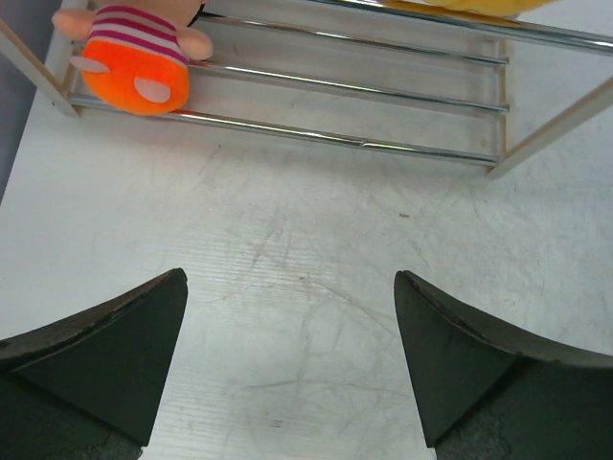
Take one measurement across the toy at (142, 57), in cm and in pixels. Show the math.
True size ≈ 10.5 cm
Edge pixels: (72, 57), (207, 57)
Apparent size = 207 − 72 = 135 px
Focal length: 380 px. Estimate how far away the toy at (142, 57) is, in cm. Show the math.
Distance = focal length × true size ÷ apparent size = 380 × 10.5 ÷ 135 = 29.6 cm
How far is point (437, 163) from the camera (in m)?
0.40
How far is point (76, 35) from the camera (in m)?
0.30
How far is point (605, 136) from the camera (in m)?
0.43
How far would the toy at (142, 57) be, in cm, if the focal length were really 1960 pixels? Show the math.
Distance = focal length × true size ÷ apparent size = 1960 × 10.5 ÷ 135 = 152.4 cm
